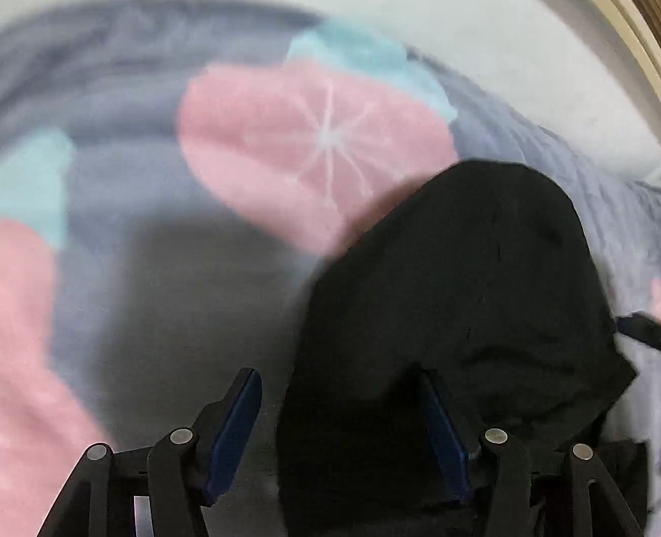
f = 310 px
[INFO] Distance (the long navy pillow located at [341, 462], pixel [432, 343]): long navy pillow not found
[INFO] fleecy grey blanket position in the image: [157, 261]
